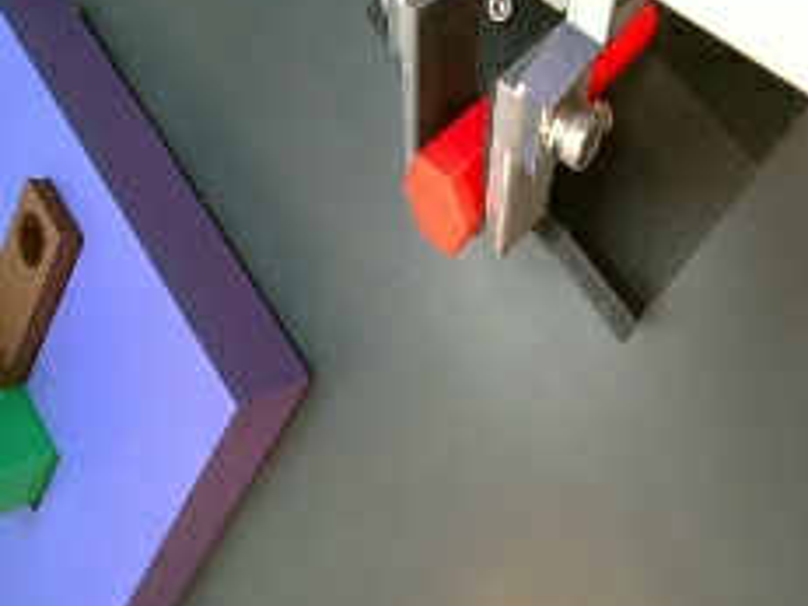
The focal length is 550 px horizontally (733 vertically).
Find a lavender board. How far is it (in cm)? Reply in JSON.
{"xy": [162, 380], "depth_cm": 23.3}
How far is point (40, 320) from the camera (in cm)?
25.6
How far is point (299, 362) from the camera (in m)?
0.264
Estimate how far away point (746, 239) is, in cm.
19.2
